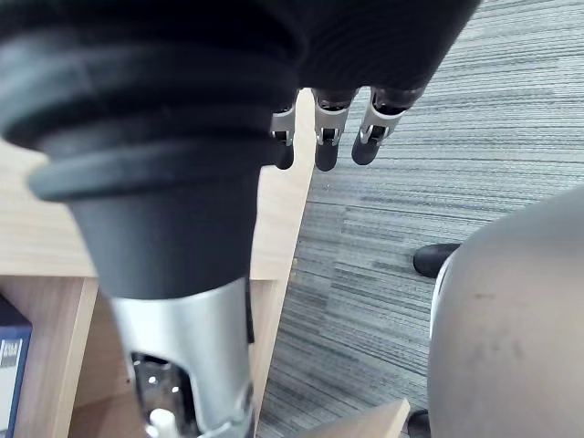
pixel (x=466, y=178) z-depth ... 53.1 cm
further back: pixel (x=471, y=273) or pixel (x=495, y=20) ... pixel (x=495, y=20)
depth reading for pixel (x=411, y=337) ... 54.1 cm
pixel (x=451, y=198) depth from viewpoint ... 54.0 cm
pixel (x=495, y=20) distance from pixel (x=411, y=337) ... 65.7 cm
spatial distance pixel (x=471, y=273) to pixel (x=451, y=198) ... 45.4 cm
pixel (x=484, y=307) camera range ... 14.0 cm
